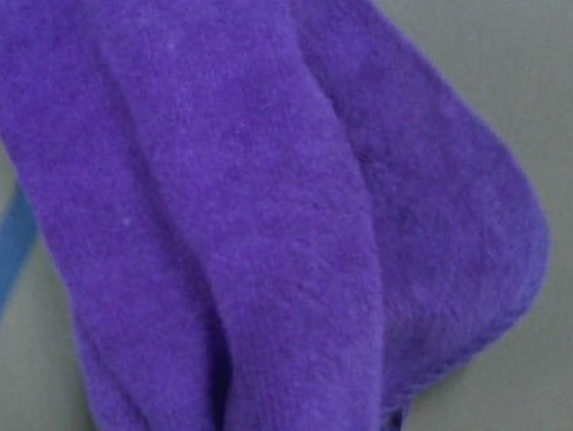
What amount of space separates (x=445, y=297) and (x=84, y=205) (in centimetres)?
8.4

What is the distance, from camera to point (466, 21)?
19.0 centimetres

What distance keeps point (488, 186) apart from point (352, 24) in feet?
0.160

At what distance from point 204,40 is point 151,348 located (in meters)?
0.069

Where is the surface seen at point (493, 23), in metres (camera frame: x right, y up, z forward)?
(0.051, 0.047, 0.191)

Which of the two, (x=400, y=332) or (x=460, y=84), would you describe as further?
(x=460, y=84)

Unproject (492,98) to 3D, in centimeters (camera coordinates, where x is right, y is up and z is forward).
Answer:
(5.0, 2.9, 19.1)

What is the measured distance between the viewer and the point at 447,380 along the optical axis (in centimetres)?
18.8

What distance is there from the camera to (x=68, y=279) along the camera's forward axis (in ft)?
0.548

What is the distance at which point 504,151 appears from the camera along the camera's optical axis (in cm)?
18.0

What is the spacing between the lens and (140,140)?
0.164 meters

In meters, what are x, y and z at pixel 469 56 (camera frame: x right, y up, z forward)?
(0.045, 0.039, 0.190)

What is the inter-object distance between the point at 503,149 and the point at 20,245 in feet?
0.390

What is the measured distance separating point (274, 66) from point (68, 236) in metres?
0.061

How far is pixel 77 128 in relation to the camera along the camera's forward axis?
0.168 metres

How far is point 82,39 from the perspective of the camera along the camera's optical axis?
16.8 centimetres

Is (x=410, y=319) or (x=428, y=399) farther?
(x=428, y=399)

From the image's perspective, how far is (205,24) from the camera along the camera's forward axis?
0.165 meters

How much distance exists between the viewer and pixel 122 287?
16.3 cm

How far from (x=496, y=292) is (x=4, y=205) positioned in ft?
0.392

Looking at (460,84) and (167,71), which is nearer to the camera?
(167,71)
